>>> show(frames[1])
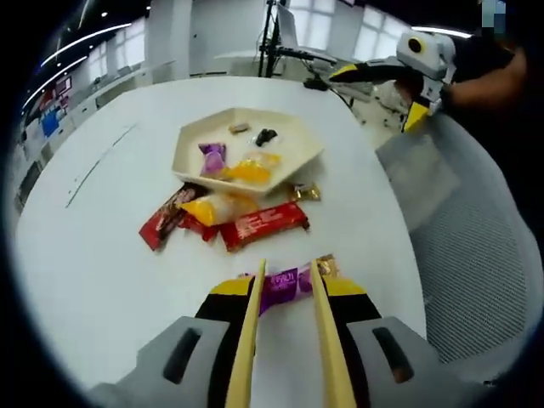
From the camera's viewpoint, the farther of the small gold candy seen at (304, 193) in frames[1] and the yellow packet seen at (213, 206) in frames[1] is the small gold candy.
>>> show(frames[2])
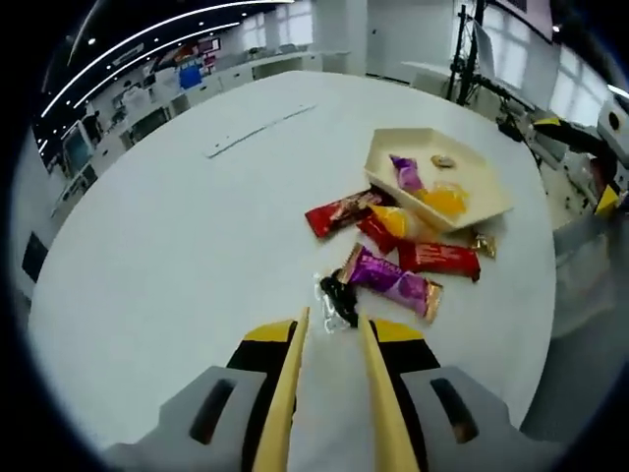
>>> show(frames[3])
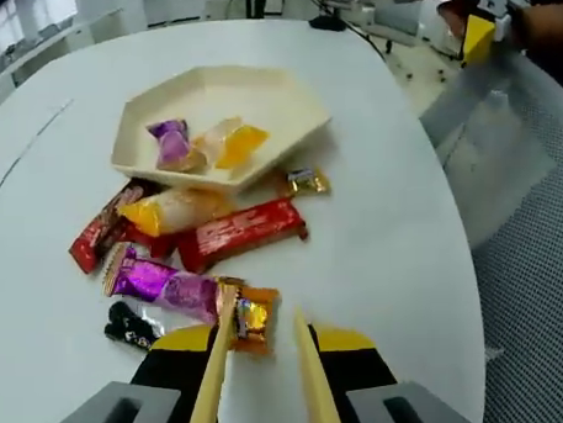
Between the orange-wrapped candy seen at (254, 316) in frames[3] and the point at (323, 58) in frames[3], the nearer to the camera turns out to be the orange-wrapped candy seen at (254, 316) in frames[3].
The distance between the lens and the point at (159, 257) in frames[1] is 143 millimetres.
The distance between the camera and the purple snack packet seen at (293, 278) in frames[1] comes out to 141 millimetres.
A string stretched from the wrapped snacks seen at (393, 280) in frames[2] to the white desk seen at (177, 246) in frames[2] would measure 243 millimetres.
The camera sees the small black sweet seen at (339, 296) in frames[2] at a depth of 160 millimetres.
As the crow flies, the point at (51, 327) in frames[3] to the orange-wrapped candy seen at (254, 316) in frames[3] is 161 millimetres.
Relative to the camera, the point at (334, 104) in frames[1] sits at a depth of 486 millimetres.
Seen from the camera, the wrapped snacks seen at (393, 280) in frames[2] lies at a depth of 159 millimetres.
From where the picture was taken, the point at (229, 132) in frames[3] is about 198 millimetres away.
